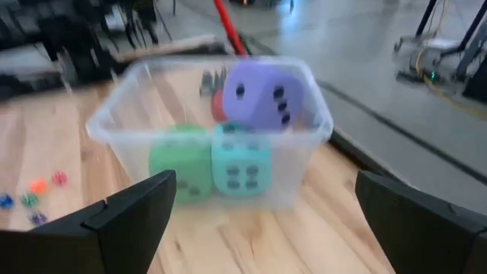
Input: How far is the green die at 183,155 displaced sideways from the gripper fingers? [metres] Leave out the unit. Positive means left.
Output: 0.075
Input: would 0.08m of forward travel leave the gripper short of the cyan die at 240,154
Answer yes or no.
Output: Yes
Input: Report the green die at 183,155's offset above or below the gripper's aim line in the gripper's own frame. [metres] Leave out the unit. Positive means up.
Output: -0.054
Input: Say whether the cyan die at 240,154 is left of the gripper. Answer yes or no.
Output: Yes
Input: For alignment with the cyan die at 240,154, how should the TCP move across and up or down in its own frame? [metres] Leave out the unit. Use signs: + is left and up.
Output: [0.014, -0.052]
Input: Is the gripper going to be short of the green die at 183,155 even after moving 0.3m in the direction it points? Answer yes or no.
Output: No
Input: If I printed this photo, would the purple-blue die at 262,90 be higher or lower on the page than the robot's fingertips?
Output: Higher
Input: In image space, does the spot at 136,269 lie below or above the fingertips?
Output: Below
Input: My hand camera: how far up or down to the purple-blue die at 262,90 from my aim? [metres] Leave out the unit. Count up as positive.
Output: 0.007
